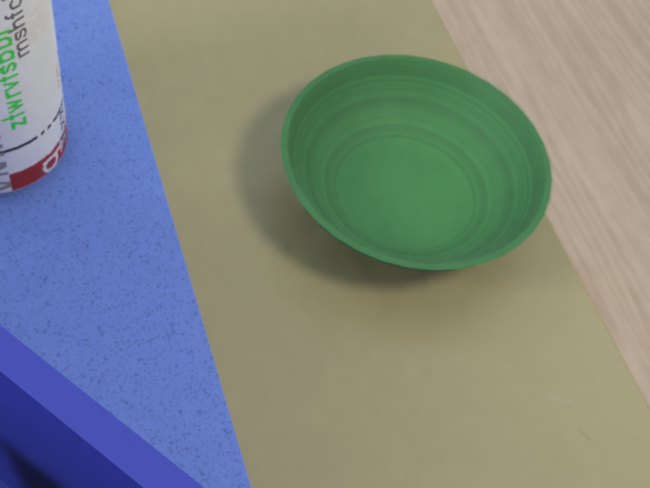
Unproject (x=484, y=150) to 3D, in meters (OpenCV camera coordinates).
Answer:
(0.077, -0.045, 0.459)

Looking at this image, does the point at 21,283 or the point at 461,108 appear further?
the point at 461,108

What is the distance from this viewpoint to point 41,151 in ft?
1.35

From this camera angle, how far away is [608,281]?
1.21 meters

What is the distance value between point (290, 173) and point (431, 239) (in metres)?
0.07

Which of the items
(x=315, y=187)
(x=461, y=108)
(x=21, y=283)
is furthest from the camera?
(x=461, y=108)

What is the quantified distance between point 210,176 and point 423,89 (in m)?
0.11

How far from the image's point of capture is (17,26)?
35.0 cm

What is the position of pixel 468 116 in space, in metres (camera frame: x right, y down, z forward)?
(0.070, -0.062, 0.463)

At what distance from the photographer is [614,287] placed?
3.962ft

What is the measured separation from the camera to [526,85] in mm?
1392

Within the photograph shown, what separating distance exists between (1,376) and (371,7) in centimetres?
33.9

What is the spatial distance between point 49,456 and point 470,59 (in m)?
1.22

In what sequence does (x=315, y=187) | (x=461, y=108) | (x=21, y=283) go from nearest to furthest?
(x=21, y=283), (x=315, y=187), (x=461, y=108)

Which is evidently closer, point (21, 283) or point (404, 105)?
point (21, 283)

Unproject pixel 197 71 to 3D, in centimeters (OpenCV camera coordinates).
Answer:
(-6.4, -8.7, 47.9)

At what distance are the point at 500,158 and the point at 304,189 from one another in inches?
3.97

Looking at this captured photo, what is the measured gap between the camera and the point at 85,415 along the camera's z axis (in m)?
0.24

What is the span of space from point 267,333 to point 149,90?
14.6 centimetres

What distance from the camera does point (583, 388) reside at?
1.333 ft

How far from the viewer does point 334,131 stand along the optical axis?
454 mm

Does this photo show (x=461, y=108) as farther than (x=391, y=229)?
Yes

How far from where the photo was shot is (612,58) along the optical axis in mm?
1452
